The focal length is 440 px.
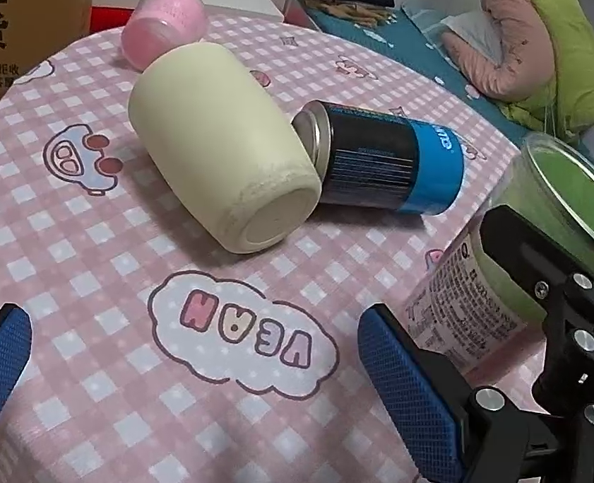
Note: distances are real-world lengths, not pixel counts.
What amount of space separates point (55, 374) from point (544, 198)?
20.1 cm

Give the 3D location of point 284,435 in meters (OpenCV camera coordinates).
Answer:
(-0.002, 0.088, 0.184)

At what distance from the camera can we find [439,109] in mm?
480

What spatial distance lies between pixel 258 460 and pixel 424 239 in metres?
0.198

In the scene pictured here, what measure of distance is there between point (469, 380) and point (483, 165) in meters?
0.306

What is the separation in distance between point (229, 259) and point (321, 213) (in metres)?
0.079

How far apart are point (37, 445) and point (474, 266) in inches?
7.30

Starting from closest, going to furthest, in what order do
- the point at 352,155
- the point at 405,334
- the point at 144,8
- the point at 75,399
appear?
the point at 405,334 < the point at 75,399 < the point at 352,155 < the point at 144,8

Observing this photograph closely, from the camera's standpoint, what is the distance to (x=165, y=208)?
24.4 centimetres

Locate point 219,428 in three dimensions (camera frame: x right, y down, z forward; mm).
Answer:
(-30, 82, 175)

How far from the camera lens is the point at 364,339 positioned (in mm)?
121

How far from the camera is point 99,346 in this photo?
0.580ft

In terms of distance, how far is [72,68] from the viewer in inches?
11.91

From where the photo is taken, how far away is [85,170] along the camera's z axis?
0.239 metres

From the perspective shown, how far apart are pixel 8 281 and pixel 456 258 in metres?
0.204

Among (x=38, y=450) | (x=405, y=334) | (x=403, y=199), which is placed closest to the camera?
(x=405, y=334)

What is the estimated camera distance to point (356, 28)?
4.651ft

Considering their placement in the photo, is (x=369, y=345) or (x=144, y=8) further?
(x=144, y=8)

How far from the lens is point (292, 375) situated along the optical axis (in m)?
0.205

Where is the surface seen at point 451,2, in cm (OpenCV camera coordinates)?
(83.0, -111.5, 181.8)

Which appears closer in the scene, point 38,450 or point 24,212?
point 38,450

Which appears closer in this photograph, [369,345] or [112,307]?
[369,345]

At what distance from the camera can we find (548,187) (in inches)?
5.11
